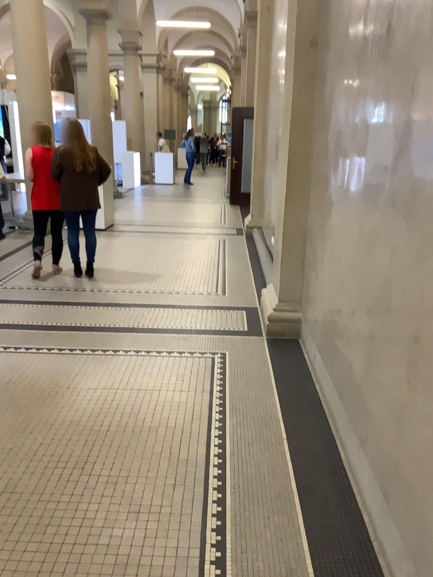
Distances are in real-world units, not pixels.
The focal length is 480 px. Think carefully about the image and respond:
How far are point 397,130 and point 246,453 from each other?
5.35 ft

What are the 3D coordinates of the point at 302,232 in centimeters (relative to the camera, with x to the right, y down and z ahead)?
(65, -42, 368)

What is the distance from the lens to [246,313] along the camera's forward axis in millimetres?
4250

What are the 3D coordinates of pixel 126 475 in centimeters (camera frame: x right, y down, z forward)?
(-42, 87, 221)

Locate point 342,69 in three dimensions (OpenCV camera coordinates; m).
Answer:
(0.70, -1.21, 2.68)

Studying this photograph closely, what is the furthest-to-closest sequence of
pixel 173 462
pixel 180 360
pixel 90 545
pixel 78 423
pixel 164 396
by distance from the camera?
pixel 180 360
pixel 164 396
pixel 78 423
pixel 173 462
pixel 90 545

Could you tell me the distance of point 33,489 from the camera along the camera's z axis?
83.4 inches

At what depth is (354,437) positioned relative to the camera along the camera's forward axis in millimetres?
2250

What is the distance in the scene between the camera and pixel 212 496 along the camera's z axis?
212 cm

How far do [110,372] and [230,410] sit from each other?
89 centimetres

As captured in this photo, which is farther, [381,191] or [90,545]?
[381,191]

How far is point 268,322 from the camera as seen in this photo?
4.08 m

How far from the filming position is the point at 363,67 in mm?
2320

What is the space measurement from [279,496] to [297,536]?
0.23 meters

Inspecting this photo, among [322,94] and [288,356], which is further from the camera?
[288,356]

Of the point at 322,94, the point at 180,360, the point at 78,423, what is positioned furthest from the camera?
the point at 180,360

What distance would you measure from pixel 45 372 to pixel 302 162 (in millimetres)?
2353

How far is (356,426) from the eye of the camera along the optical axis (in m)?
2.22

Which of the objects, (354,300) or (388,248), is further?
(354,300)

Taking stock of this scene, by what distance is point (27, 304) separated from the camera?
4371 mm

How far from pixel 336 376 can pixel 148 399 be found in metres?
1.09

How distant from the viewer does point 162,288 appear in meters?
4.87

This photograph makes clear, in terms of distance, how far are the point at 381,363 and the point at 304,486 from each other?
2.31 ft
